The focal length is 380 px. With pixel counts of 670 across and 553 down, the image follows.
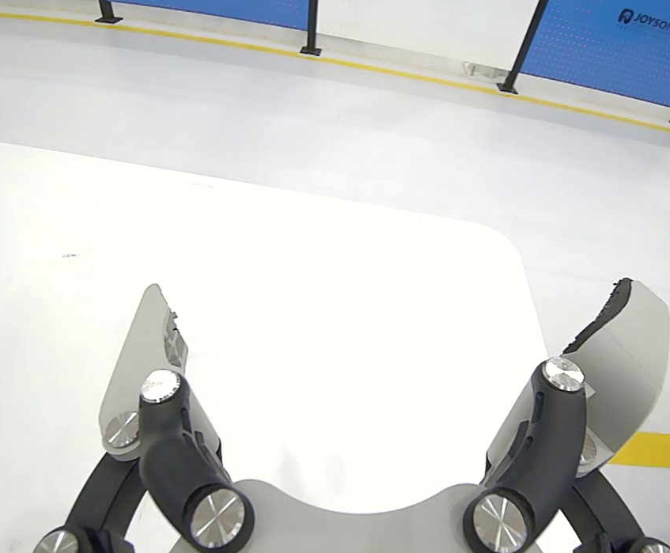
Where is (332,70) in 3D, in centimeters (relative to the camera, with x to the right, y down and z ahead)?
(-3.6, -122.5, 217.6)

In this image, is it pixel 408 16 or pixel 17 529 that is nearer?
pixel 17 529

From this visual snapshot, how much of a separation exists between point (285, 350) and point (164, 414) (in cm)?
23.2

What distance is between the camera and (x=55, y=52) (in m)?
1.963

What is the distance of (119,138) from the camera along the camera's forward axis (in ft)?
5.013

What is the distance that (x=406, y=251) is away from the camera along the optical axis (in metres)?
0.396

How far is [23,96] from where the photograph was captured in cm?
165.4

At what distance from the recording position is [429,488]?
9.91 inches

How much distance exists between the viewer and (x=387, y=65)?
232.0cm

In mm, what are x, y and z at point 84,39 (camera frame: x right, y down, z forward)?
(-1384, -1294, 2087)

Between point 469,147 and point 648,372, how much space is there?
6.566ft

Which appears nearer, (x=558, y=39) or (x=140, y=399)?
(x=140, y=399)

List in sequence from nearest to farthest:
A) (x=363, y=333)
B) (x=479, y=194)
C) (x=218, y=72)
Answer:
(x=363, y=333) < (x=479, y=194) < (x=218, y=72)

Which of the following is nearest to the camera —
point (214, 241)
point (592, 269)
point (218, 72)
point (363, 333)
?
point (363, 333)

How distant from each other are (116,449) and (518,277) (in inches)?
14.80

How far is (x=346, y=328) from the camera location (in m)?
0.331

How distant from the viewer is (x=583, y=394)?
0.247ft

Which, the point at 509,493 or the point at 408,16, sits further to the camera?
the point at 408,16

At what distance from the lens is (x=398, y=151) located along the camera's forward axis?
5.677 ft

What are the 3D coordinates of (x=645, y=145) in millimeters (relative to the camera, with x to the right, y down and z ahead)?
(2018, -863, 2165)

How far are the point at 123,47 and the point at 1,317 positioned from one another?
2333 millimetres

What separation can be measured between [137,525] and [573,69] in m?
2.980

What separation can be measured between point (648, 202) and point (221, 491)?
238.1 cm
